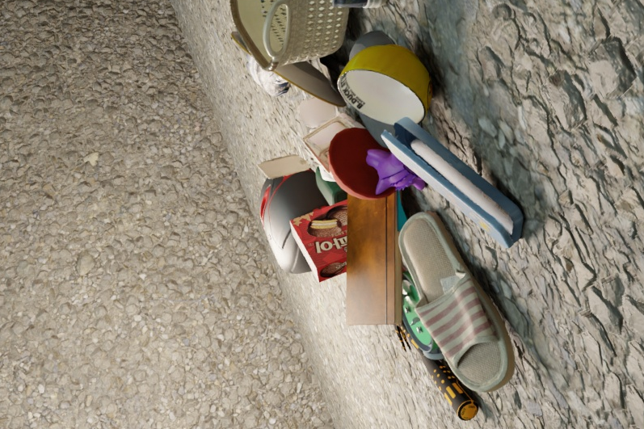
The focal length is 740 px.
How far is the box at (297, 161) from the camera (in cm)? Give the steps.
Edges: (266, 177), (356, 122)
Actual span across the view: about 17.0 cm
Span in the image = sqrt((356 - 266)^2 + (177 - 122)^2) = 105 px
Depth = focal length * actual span / span in the image = 740 * 17.0 / 105 = 119.8 cm
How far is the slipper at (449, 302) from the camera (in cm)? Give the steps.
Edges: (405, 224), (505, 384)
Actual span across the view: about 25.3 cm
Span in the image = sqrt((505 - 405)^2 + (384 - 224)^2) = 189 px
Depth = focal length * actual span / span in the image = 740 * 25.3 / 189 = 99.1 cm
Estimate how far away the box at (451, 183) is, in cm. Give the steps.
Edges: (392, 128), (521, 235)
Actual span across the view: about 19.6 cm
Span in the image = sqrt((521 - 392)^2 + (235 - 128)^2) = 168 px
Depth = focal length * actual span / span in the image = 740 * 19.6 / 168 = 86.3 cm
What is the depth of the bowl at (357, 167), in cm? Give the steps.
Edges: (361, 128), (361, 198)
Actual span across the view: about 10.6 cm
Span in the image = 198 - 128 = 70 px
Depth = focal length * actual span / span in the image = 740 * 10.6 / 70 = 112.1 cm
